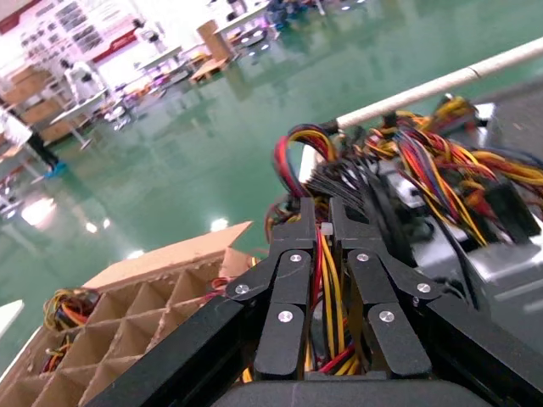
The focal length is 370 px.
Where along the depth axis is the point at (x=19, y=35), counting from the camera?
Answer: 763 cm.
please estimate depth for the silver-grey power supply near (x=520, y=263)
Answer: 26 cm.
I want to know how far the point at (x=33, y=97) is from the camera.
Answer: 788 cm.
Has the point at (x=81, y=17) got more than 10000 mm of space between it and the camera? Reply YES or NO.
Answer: NO.
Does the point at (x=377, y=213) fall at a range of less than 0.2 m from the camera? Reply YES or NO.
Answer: NO.
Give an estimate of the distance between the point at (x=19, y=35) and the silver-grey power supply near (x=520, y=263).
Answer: 958 cm.
